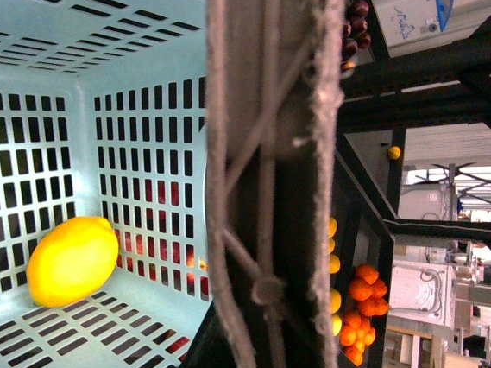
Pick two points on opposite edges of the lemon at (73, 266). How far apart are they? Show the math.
Physical span: about 6.8 cm
Edges: (53, 228), (89, 295)
Span in the image = sqrt((89 - 53)^2 + (295 - 228)^2) = 76 px
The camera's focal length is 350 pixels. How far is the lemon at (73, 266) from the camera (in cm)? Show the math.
Depth = focal length * physical span / span in the image = 350 * 6.8 / 76 = 31.3 cm
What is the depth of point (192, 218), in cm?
27.3
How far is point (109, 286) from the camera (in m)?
0.33
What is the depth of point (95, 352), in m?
0.26
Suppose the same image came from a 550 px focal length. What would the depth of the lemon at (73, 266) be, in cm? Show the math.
Depth = focal length * physical span / span in the image = 550 * 6.8 / 76 = 49.2 cm
